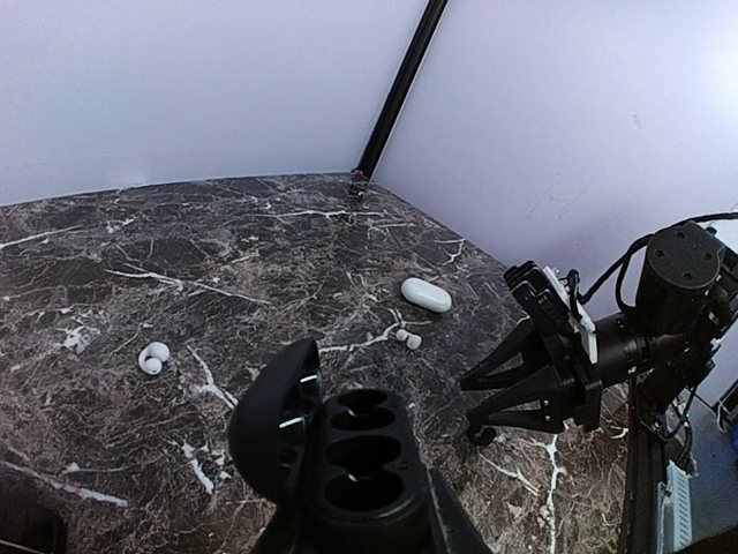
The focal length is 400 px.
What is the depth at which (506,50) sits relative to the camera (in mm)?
707

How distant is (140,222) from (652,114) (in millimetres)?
873

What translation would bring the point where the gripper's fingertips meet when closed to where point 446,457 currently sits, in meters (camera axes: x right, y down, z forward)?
(0.071, 0.095, 0.211)

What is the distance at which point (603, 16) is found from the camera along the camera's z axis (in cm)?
56.6

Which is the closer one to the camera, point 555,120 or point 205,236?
point 205,236

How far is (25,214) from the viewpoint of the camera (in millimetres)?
334

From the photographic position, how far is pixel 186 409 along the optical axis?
25.1 centimetres

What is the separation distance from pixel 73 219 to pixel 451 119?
75.8 cm

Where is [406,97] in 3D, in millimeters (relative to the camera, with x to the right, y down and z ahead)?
(112, -429, 869)

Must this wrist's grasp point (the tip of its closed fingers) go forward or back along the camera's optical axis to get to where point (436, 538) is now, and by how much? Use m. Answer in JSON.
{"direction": "back", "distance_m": 0.035}

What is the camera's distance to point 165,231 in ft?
1.37

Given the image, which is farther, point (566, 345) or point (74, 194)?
point (74, 194)

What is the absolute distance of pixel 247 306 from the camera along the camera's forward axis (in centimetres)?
37.1

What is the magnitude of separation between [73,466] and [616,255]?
87.1 centimetres

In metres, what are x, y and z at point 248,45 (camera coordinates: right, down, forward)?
(-0.168, -0.352, 0.512)

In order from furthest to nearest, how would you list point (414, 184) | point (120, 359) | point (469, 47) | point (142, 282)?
point (414, 184)
point (469, 47)
point (142, 282)
point (120, 359)

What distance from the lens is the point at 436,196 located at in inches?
34.83

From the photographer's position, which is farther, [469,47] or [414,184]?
[414,184]

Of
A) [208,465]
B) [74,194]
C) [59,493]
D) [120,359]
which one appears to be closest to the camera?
[59,493]

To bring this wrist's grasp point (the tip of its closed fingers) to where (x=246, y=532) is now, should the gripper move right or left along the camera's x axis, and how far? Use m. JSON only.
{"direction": "left", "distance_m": 0.069}

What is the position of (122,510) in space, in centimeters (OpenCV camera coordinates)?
(-13.7, 13.4, 17.3)

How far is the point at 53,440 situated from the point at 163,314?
152 mm

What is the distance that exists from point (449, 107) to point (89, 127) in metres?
0.71

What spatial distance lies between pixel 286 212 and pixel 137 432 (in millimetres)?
406

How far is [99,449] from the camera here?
0.20 meters

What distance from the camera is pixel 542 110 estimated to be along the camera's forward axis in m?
0.70

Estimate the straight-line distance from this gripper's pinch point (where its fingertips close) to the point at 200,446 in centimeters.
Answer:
18.6
